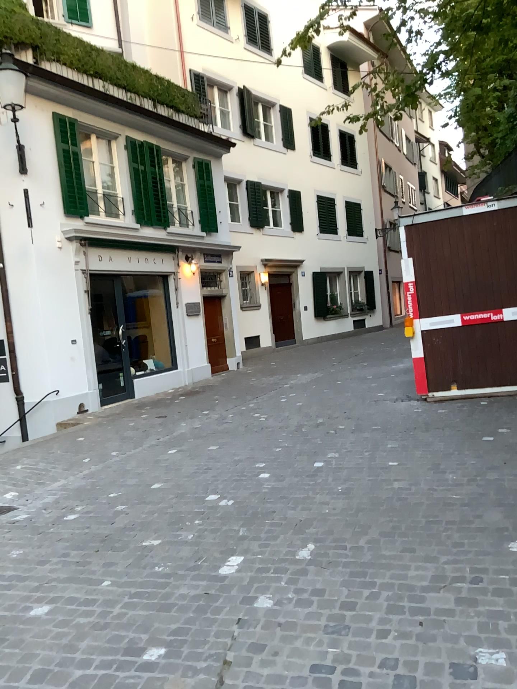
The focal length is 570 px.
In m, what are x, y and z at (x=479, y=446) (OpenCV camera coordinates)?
(1.87, 0.93, 4.84)

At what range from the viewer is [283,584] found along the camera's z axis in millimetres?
2934

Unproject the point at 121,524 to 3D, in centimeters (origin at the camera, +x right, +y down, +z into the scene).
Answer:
(-99, 136, 415)

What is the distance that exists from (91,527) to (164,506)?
57 cm

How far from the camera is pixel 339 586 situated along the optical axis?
2840 mm

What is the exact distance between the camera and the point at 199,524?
3.98 meters

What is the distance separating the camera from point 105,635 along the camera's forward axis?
265cm

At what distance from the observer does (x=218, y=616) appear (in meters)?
2.69

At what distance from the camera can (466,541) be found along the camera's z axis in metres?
3.22

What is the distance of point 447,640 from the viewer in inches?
91.0

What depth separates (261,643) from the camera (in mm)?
2447

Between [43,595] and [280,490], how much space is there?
6.53 ft

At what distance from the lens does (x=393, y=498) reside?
4074 millimetres

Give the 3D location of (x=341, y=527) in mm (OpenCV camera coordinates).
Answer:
(537, 1209, 3639)
